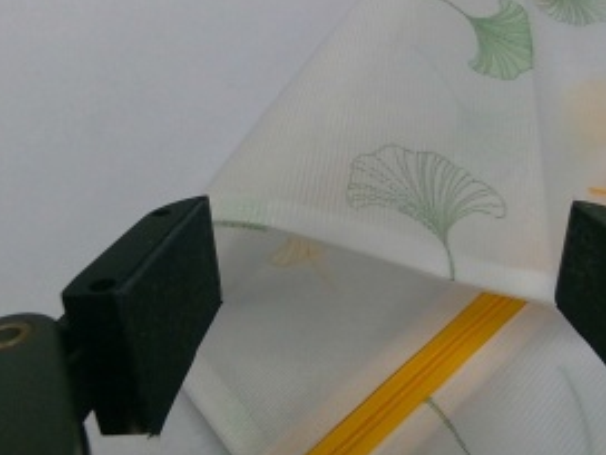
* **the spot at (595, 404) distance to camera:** 0.14 m
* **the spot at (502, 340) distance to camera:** 0.15 m
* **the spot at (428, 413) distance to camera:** 0.14 m
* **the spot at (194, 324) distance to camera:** 0.10 m
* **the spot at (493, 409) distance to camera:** 0.14 m
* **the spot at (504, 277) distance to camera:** 0.16 m
